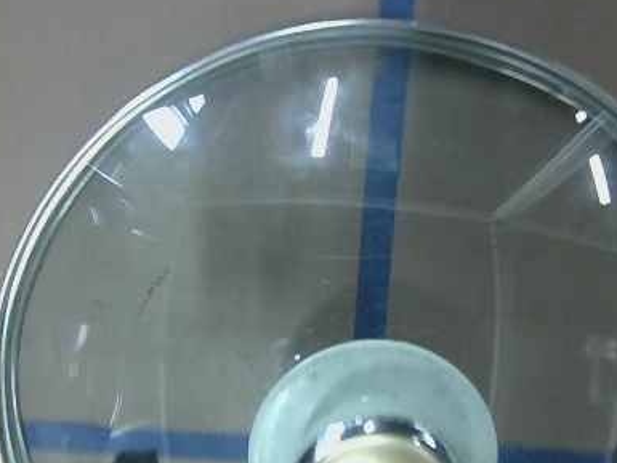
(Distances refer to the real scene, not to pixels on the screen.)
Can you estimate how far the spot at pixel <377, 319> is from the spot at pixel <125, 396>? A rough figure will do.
86 millimeters
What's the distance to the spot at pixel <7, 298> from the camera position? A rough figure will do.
240 millimeters
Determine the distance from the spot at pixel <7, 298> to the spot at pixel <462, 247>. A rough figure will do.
144 millimeters
